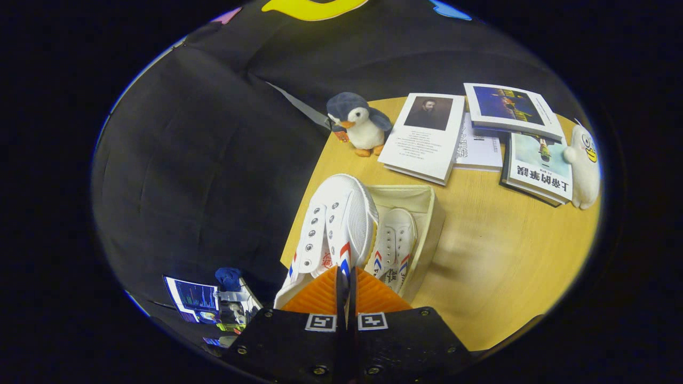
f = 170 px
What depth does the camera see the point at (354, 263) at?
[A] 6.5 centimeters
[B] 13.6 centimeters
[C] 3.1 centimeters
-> B
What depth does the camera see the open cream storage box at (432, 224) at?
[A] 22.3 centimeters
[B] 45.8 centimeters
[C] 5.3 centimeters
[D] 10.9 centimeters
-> A
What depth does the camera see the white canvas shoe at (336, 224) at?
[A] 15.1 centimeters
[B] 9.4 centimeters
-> A
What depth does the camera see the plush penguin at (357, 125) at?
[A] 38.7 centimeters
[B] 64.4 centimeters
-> A
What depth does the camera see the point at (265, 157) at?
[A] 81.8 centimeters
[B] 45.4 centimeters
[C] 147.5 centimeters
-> A
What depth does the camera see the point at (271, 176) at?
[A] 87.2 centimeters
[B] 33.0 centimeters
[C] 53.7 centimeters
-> A
